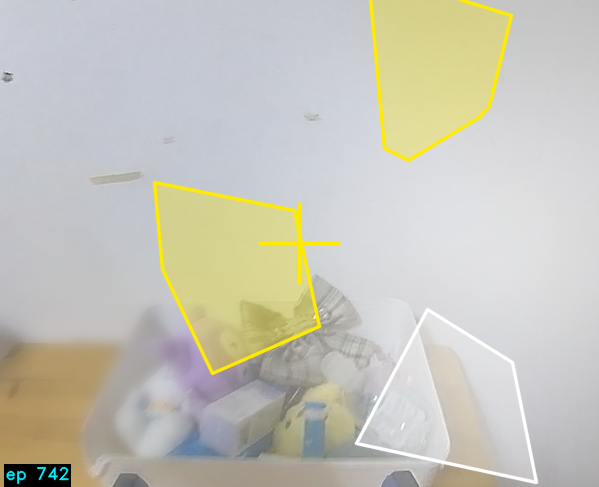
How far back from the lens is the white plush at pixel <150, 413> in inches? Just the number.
16.5
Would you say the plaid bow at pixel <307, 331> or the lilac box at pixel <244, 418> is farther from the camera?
plaid bow
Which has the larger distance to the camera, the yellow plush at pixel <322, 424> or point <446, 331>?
point <446, 331>
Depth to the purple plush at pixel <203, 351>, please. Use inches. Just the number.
16.9
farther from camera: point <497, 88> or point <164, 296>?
point <164, 296>
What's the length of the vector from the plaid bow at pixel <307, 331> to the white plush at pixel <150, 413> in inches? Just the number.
7.7
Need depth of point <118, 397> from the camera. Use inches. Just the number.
16.8
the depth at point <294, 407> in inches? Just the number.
16.9
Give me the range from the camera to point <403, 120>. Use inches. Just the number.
18.9
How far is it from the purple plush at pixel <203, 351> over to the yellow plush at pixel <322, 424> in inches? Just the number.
5.3
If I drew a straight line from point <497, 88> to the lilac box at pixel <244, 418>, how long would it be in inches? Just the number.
16.8
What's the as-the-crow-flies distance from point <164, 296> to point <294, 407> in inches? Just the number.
9.9
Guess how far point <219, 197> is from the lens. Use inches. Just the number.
20.9
